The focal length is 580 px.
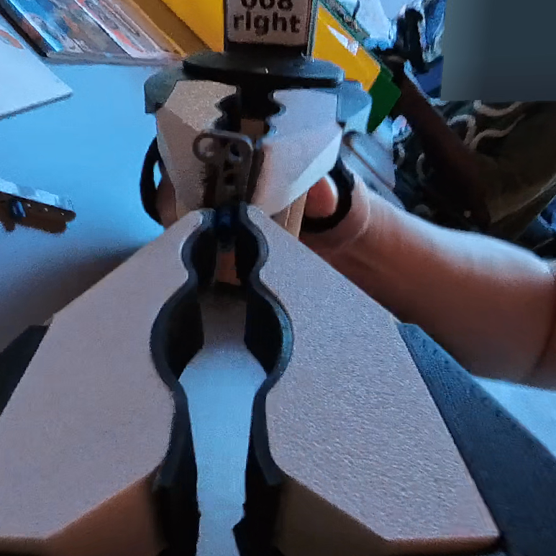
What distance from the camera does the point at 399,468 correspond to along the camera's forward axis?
0.243ft

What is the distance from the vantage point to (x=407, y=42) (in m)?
1.257

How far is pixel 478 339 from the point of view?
41.6 cm

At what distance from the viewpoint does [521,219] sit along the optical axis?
1199 mm

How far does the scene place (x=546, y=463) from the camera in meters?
0.076

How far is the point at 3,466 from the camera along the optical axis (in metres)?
0.071

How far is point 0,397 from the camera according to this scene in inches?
3.15

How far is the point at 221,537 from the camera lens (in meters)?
0.194

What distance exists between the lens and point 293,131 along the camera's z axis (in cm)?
18.3
